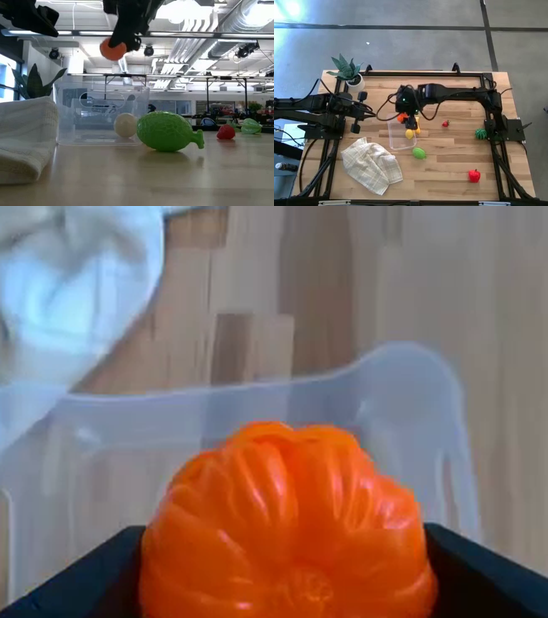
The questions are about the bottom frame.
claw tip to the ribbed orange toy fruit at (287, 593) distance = 22 mm
